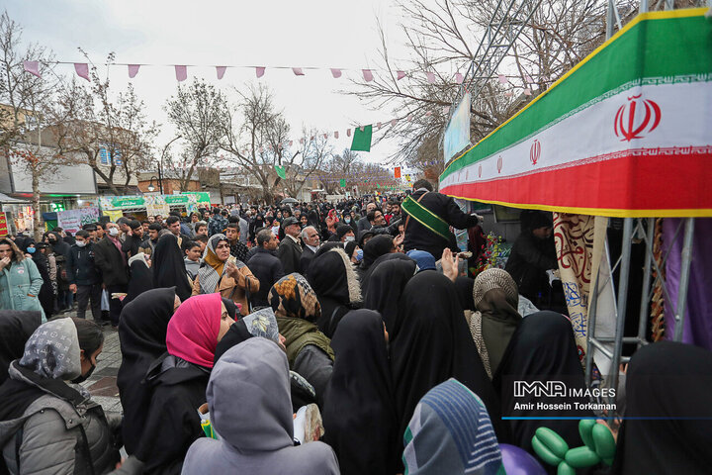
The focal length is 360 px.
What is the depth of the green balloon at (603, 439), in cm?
134.9
